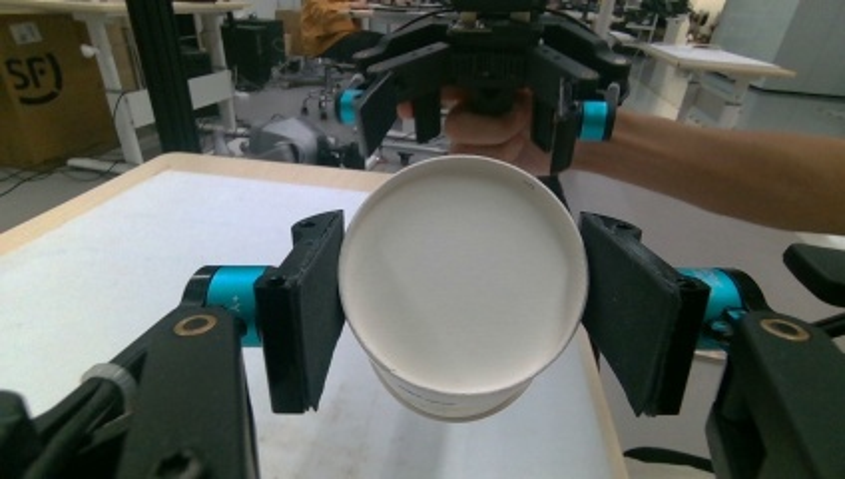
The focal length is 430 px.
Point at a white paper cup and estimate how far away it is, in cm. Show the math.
Position in the image: (465, 260)
Endpoints: (372, 194), (544, 366)
Span in the image = √((544 − 372)² + (366 − 194)²) = 243 px
True span ≈ 4.8 cm
Distance = focal length × true span ÷ span in the image = 430 × 4.8 ÷ 243 = 8.5 cm
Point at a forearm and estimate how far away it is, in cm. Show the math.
Position in the image: (764, 178)
Endpoints: (708, 209), (717, 130)
Span in the image = √((717 − 708)² + (209 − 130)²) = 80 px
True span ≈ 6.1 cm
Distance = focal length × true span ÷ span in the image = 430 × 6.1 ÷ 80 = 32.8 cm
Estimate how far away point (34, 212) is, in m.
1.60
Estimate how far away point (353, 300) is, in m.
0.09
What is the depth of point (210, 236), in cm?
43.7
